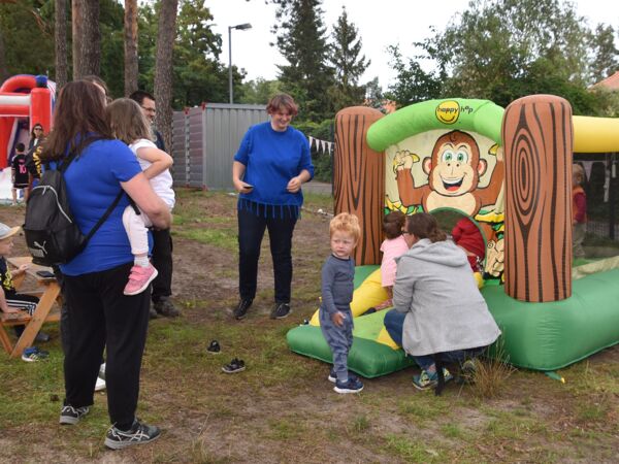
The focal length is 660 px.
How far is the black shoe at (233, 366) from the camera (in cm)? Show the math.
Edge pixels: (222, 370), (245, 362)
Physical size across the line of sight ≈ 16.0 cm
Apparent size = sqrt((245 - 222)^2 + (370 - 362)^2) = 24 px
Distance from the camera = focal length * physical size / apparent size = 660 * 16.0 / 24 = 440.0 cm
